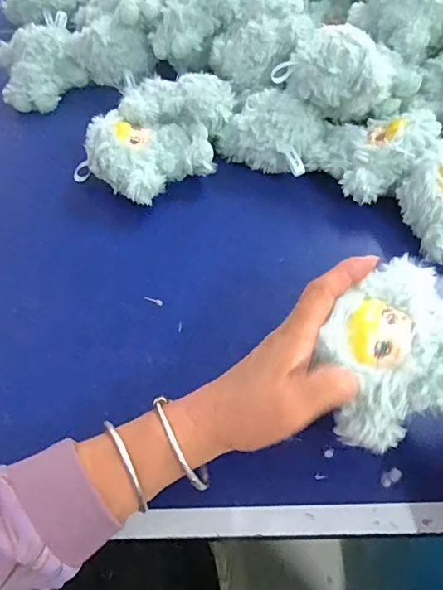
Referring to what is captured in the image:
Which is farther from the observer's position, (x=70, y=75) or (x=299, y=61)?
(x=70, y=75)

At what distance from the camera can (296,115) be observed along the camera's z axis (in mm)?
500

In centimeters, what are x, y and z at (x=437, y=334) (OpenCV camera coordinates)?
(13.7, 2.5, 29.9)

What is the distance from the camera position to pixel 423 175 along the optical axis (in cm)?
43.5

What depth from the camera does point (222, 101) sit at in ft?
1.750

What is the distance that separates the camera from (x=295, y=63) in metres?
0.481

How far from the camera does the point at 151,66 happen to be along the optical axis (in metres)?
0.627

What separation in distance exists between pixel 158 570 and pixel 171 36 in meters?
0.609

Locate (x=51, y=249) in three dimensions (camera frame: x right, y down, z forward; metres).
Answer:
(-0.176, -0.048, 0.486)

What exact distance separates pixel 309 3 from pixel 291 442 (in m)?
0.525

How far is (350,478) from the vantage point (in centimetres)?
34.3

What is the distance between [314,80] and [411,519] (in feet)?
1.305

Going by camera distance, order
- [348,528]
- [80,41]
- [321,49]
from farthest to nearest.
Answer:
[80,41] → [321,49] → [348,528]

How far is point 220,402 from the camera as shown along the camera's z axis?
0.973 ft

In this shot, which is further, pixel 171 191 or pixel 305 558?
pixel 305 558

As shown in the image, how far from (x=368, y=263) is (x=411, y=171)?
175 millimetres

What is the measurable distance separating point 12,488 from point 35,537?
0.105 ft

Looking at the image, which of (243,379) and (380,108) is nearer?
(243,379)

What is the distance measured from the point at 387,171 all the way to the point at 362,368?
0.241 meters

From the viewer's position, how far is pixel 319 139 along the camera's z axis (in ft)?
1.672

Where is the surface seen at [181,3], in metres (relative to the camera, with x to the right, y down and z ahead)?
(-0.048, -0.350, 0.564)

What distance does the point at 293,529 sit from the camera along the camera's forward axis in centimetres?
32.9

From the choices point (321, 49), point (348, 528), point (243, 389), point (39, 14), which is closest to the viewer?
point (243, 389)
